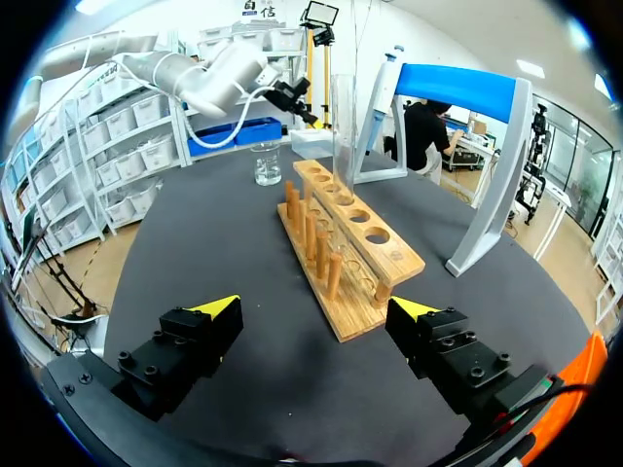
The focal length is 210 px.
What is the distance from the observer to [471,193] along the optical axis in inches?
66.82

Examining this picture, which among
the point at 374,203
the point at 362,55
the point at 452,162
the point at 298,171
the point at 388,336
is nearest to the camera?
the point at 388,336

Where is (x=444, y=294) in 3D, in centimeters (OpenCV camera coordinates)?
(15.5, 8.1, 20.3)

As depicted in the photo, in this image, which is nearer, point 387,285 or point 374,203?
point 387,285

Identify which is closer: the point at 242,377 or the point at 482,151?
the point at 242,377

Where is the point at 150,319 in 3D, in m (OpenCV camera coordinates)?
(-0.202, 0.113, 0.171)

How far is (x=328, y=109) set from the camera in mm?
1801

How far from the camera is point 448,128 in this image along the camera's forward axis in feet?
4.88

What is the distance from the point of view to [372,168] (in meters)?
0.51

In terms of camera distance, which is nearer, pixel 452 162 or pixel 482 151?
pixel 482 151

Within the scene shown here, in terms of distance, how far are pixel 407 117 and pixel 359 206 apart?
4.904 ft

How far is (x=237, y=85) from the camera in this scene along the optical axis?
30.1 cm

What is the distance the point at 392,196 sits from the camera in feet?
1.28

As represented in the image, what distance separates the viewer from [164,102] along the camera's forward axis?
1.21m

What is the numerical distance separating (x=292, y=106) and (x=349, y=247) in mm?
424

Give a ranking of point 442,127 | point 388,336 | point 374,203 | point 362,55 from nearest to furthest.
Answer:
1. point 388,336
2. point 374,203
3. point 442,127
4. point 362,55

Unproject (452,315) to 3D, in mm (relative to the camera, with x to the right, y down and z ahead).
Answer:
(56, 37, 65)

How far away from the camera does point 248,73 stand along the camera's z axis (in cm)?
30.2

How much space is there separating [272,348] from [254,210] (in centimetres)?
24.7

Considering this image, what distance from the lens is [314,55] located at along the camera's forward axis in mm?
1707

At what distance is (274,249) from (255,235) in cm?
4.6

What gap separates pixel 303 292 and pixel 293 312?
0.092 feet

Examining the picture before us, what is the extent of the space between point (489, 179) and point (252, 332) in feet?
6.45
